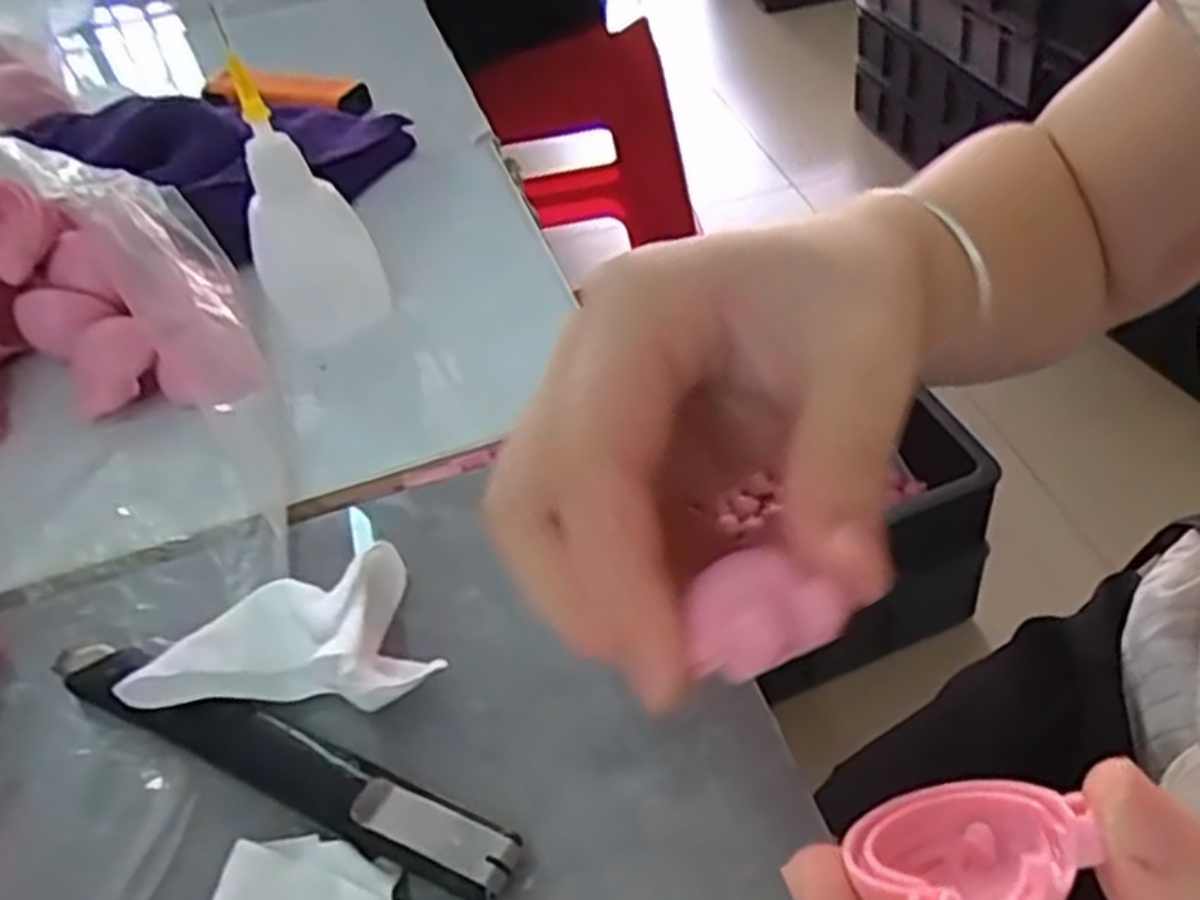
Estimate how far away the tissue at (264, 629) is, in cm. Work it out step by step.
Endpoints: (113, 692), (406, 584)
Physical size ≈ 7.4 cm
Size in pixels = √((406 - 113)² + (692 - 584)²) = 312 px
Focal length ≈ 980 px
Distance from the camera = focal length × physical size / size in pixels = 980 × 7.4 / 312 = 23.2 cm
